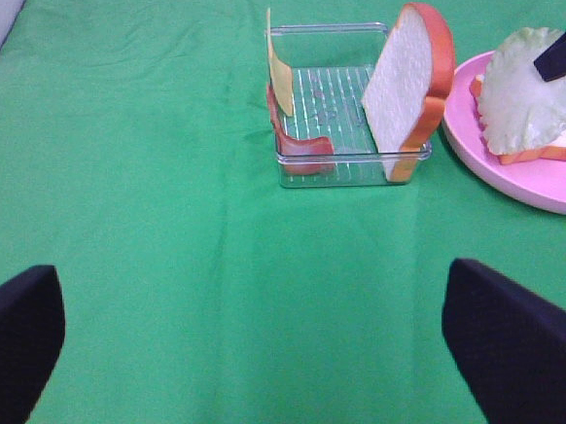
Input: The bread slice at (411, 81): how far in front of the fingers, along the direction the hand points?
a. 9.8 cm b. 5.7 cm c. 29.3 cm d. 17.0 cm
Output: c.
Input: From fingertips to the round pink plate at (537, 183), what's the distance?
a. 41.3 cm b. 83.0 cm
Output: a.
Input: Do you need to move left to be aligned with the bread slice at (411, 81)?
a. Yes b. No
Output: b.
